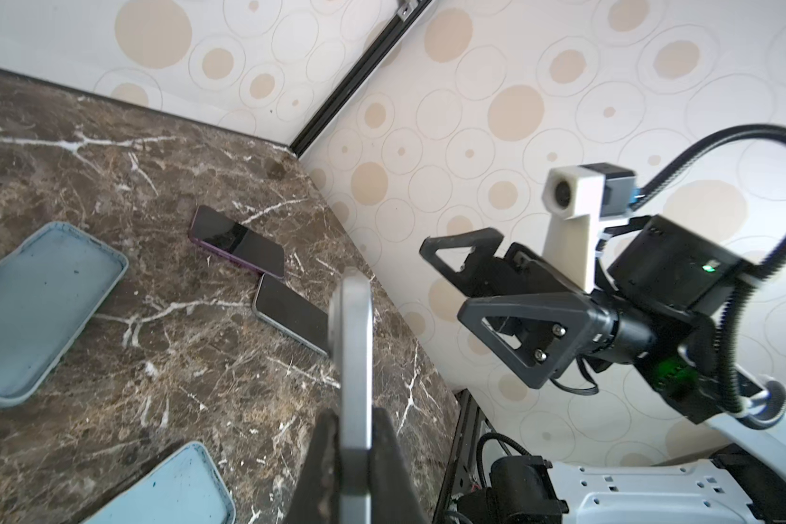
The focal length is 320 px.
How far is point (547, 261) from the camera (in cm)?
25.3
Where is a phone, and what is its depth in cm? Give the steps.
Position in the image: (214, 230)
Edge pixels: (192, 220), (283, 266)
Size in the image = sqrt((283 - 192)^2 + (266 - 220)^2) = 102 px
Real size ≈ 14.3 cm
Distance from the camera = focal length * real size / size in the image = 320 * 14.3 / 102 = 44.9 cm
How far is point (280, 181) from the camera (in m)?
0.681
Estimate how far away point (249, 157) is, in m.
0.642
